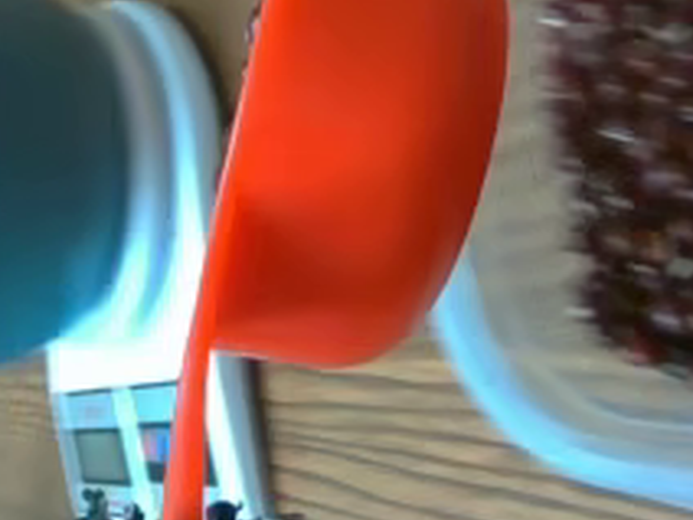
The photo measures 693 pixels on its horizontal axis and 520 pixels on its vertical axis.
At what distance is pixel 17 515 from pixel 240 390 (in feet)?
0.956

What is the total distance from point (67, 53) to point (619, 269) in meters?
0.234

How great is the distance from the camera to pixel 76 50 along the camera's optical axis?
1.197ft

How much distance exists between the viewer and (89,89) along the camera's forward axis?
362 millimetres

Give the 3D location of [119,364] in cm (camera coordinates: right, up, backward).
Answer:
(-9.4, -4.3, -43.1)

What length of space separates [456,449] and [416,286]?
18.9 cm

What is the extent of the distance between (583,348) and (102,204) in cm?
21.8

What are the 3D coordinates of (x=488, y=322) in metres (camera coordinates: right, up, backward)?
(0.024, -0.010, -0.189)

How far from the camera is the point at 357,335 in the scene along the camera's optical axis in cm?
12.4

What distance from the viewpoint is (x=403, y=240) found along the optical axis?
0.118 meters

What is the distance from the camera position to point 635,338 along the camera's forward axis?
0.188 metres

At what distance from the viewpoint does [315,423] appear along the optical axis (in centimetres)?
35.8

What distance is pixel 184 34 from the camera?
1.393 ft

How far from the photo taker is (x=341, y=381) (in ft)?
1.135

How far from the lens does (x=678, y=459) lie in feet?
0.523

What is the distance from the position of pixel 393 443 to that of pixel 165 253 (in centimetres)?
11.6

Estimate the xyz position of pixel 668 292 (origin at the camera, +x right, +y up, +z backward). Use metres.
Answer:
(0.053, -0.005, -0.186)

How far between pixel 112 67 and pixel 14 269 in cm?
8.6
